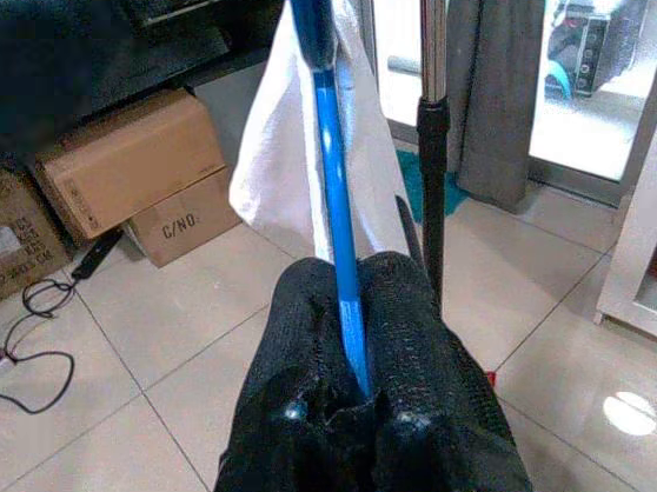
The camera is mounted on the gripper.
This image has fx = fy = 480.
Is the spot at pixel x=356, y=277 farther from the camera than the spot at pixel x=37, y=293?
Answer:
No
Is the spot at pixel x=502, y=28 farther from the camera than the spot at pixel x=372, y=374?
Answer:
Yes
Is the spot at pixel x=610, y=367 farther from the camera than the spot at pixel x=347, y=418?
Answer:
Yes
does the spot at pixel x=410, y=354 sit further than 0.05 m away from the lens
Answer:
Yes
